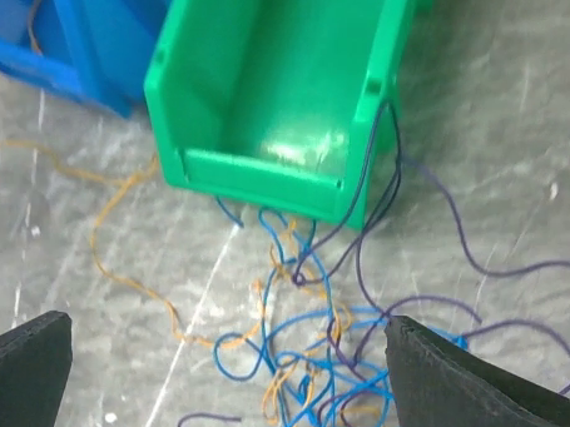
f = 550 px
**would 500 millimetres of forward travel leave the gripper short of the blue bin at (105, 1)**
No

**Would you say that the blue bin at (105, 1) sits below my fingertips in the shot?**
No.

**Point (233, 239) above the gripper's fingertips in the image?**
Yes.

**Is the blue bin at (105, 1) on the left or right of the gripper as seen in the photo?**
Left for the blue bin at (105, 1).

